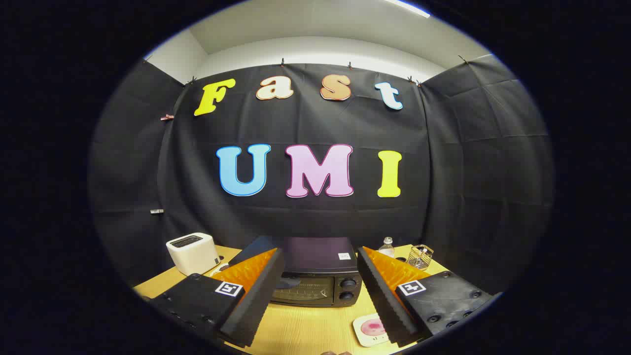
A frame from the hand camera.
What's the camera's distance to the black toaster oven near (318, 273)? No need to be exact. It's roughly 12 in from the lens.
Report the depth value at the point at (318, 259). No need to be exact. I'd say 15 in.
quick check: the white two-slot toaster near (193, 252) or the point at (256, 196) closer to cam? Going with the white two-slot toaster near (193, 252).
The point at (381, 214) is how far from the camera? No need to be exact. About 36 in.
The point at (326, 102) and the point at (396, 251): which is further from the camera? The point at (326, 102) sits farther back.
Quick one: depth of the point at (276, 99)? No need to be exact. Its depth is about 33 in.
